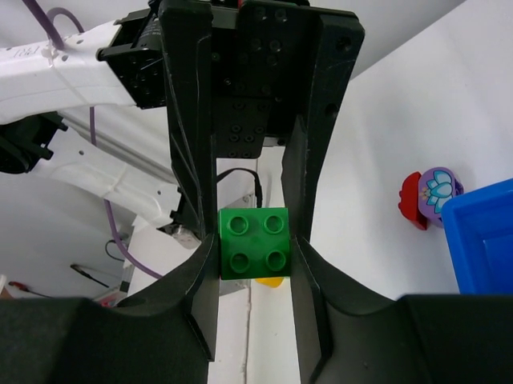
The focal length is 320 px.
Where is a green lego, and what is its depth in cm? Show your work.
Position in the image: (255, 246)
Edges: (253, 209), (256, 278)
Size in pixels = √((256 − 253)² + (278 − 209)²) = 69 px
Physical size ≈ 3.0 cm
Depth = focal length × physical size / size in pixels = 320 × 3.0 / 69 = 13.9 cm
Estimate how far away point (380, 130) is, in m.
0.484
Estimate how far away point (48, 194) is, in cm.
119.2
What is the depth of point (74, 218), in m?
1.336
